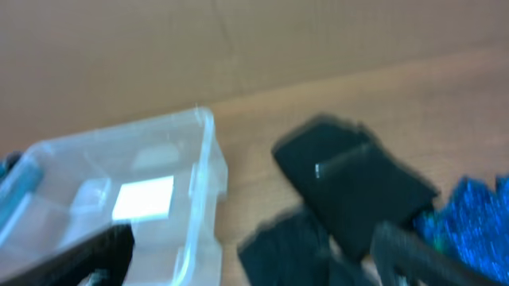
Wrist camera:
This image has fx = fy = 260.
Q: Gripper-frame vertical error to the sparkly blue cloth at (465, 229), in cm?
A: down: 14.7
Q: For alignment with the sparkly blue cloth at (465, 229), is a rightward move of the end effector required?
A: yes
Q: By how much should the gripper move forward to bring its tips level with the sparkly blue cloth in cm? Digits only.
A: 15.9
